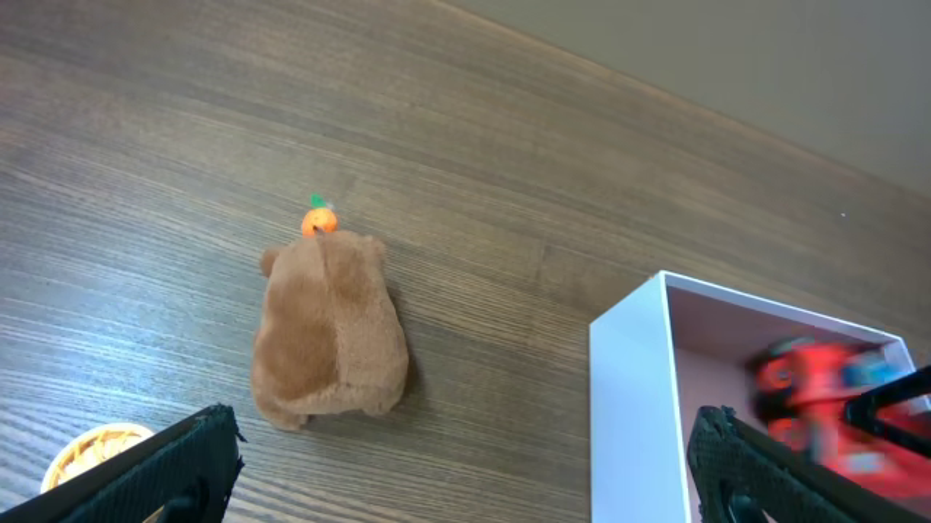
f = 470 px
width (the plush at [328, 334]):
7 centimeters
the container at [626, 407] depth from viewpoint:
29 centimeters
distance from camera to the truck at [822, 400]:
31 centimeters
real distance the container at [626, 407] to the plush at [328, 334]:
19 centimeters
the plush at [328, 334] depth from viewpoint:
22 centimeters
